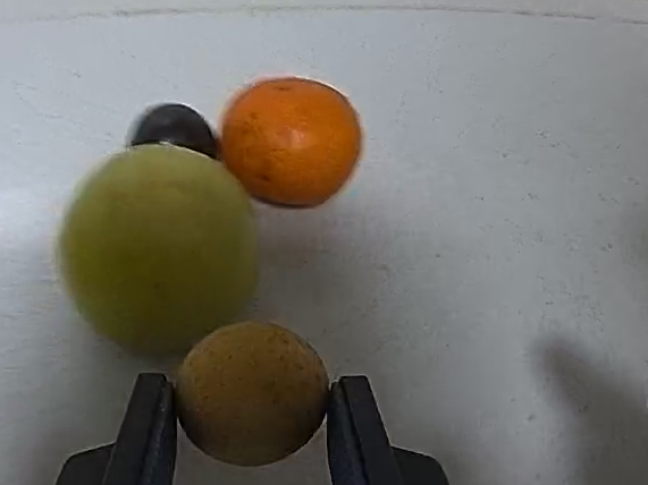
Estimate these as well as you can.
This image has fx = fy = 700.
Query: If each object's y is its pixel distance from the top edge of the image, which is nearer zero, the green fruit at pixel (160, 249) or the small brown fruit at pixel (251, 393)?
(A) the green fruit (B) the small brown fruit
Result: (A) the green fruit
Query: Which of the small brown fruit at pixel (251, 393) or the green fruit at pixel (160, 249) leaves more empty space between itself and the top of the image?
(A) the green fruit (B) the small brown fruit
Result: (B) the small brown fruit
